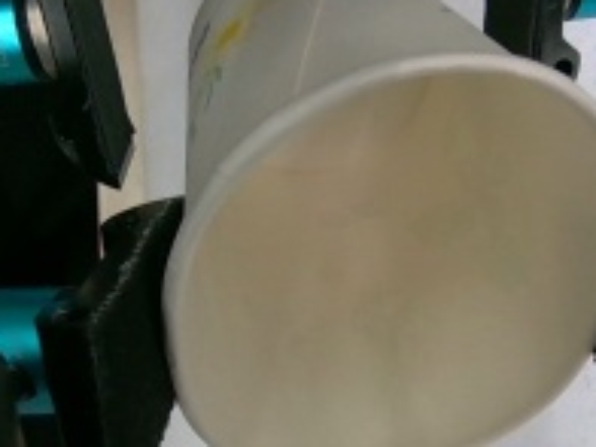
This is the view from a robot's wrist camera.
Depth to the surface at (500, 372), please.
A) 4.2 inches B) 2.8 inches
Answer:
A
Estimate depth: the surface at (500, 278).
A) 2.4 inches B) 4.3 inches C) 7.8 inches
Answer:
B
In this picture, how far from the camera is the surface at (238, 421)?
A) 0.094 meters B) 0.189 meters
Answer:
A
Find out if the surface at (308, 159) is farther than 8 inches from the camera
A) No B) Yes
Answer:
A
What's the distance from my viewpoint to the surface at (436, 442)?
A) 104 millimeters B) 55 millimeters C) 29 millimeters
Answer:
A
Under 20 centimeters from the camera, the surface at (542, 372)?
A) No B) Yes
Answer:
B
